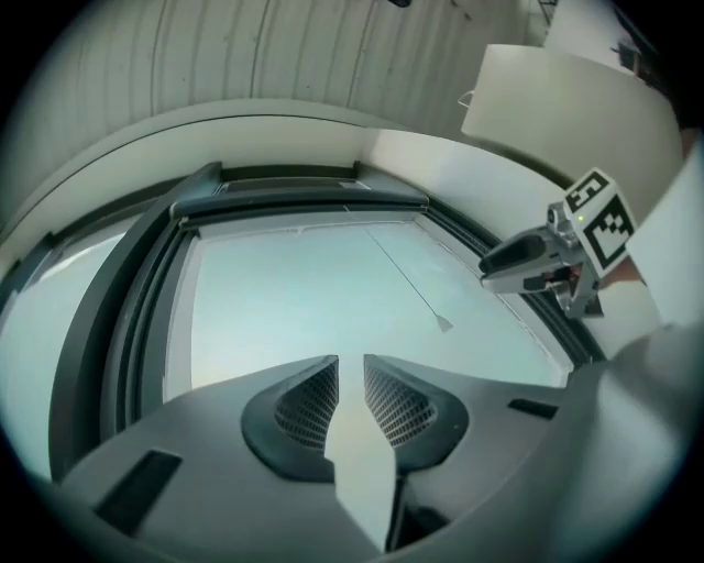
I'm wondering how far the surface at (249, 261) is from the surface at (283, 210). (Unit: inches)
6 in

Give me the depth of the surface at (315, 291). (Unit: inches)
12 in

Find the depth of the surface at (249, 261). (Unit: inches)
13 in

What's the 3D distance the surface at (315, 291) to the surface at (338, 301)? (Unit: inches)
2 in

Measure the straight-line distance from the surface at (461, 163) to the surface at (374, 427). (Unit: inches)
31 in

